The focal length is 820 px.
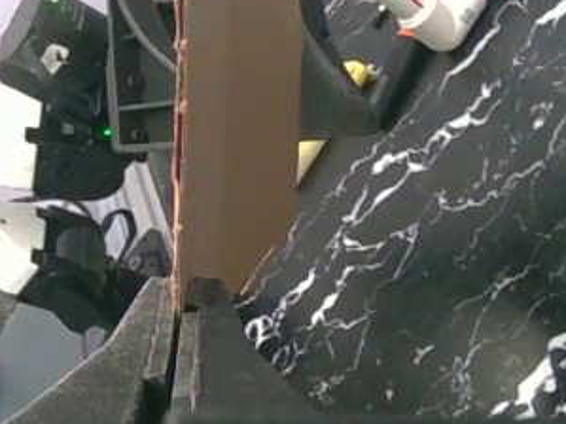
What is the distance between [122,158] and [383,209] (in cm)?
19.4

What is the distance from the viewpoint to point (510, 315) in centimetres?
49.5

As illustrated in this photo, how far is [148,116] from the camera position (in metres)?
0.44

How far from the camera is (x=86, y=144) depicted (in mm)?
552

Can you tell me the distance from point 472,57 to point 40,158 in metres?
0.32

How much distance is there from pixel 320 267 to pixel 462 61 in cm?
18.6

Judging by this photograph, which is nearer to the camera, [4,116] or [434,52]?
[4,116]

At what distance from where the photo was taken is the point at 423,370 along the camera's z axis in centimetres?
52.6

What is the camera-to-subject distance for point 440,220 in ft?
1.85

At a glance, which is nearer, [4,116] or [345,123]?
[345,123]

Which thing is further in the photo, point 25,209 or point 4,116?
point 25,209

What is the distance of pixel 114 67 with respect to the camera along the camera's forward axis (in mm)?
438

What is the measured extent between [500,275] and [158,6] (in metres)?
0.26

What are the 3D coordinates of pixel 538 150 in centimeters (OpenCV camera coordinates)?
(15.9, -3.9, 52.6)

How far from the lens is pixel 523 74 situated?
559 millimetres

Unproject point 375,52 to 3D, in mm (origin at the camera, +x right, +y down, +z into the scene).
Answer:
(76, -133, 688)

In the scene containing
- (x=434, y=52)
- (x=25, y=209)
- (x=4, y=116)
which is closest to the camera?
(x=4, y=116)

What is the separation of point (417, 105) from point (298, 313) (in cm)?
18.2

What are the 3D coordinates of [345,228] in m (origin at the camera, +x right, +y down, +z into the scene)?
(0.046, 0.012, 0.633)

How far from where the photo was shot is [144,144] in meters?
0.44

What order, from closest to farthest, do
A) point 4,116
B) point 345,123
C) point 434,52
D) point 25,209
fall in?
point 345,123 → point 4,116 → point 434,52 → point 25,209

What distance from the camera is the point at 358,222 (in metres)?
0.62

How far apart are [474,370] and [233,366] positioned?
424 mm
